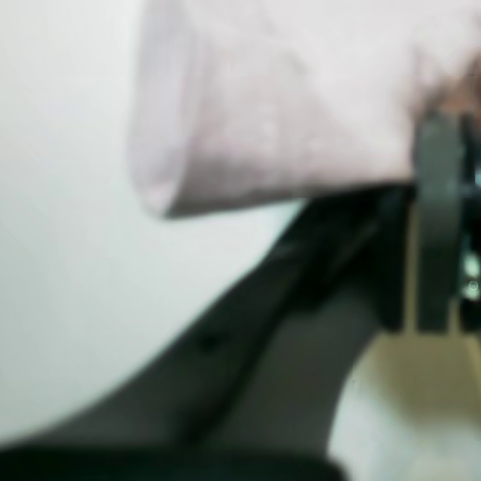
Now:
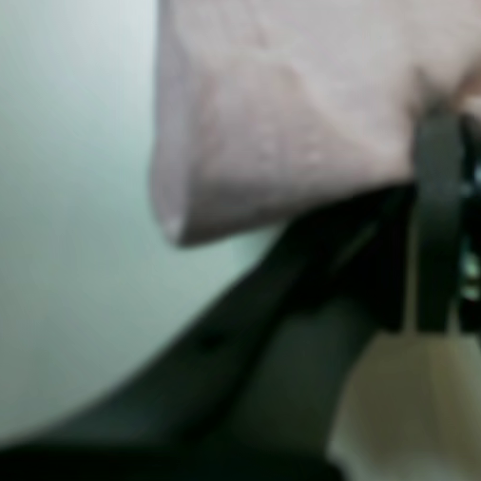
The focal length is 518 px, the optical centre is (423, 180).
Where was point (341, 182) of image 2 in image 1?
moved
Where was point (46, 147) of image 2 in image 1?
hidden
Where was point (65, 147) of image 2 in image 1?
hidden
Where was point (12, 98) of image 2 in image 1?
[208, 276]
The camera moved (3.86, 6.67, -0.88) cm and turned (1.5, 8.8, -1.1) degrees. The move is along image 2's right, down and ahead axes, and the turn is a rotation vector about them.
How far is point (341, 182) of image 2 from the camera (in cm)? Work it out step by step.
Match in image 1: it moved, so can't triangulate
Estimated depth ~ 9.9 cm
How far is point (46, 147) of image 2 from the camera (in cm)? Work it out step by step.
Match in image 1: hidden, so can't triangulate
Estimated depth ~ 18.1 cm
